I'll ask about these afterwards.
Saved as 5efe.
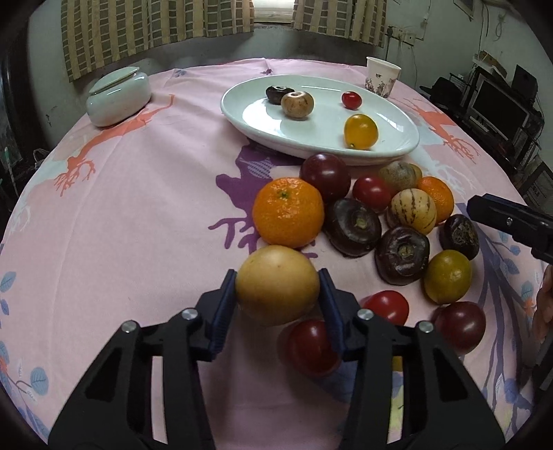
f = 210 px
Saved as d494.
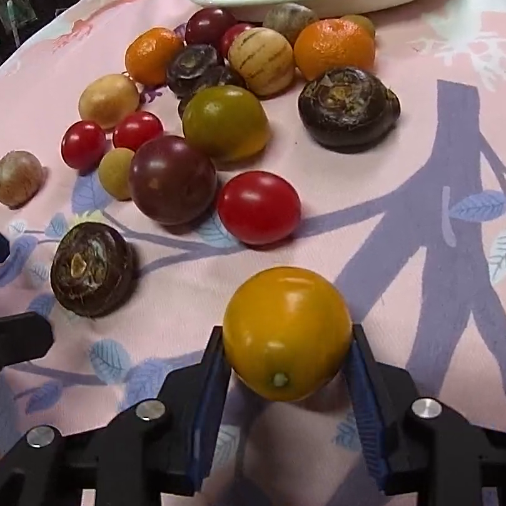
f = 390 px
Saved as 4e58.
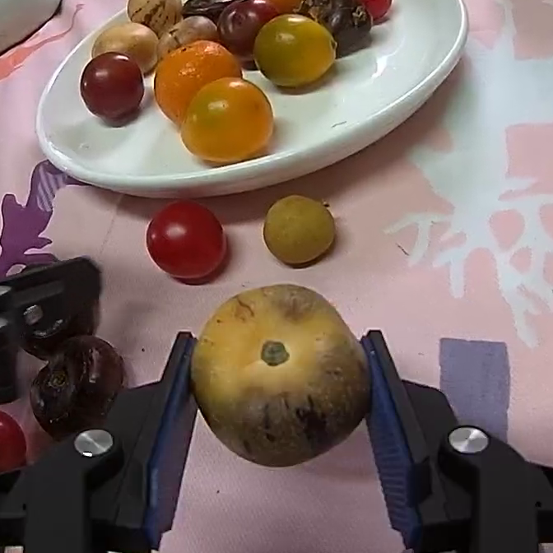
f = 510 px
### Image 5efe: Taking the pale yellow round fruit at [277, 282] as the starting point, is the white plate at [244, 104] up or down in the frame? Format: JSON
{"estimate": "up"}

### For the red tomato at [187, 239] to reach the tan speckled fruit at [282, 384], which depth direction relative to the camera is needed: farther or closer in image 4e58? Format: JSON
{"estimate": "closer"}

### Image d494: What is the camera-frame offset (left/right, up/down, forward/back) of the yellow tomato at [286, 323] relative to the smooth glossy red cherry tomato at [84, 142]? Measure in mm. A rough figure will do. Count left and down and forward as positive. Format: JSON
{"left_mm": -126, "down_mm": 81, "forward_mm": -114}

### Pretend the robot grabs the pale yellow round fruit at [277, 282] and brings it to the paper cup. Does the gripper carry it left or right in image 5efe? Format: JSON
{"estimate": "right"}

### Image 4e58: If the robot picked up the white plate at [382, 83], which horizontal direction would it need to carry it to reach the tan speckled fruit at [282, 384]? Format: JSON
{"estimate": "left"}

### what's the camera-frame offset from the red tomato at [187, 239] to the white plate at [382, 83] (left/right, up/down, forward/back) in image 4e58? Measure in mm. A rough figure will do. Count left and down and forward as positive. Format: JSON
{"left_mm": -89, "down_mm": -79, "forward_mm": 61}

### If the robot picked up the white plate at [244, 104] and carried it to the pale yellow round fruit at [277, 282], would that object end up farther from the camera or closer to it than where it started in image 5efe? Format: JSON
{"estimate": "closer"}

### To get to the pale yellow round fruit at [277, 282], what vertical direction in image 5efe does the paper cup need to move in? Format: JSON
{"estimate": "down"}

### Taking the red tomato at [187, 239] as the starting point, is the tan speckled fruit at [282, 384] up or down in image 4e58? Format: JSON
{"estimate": "down"}

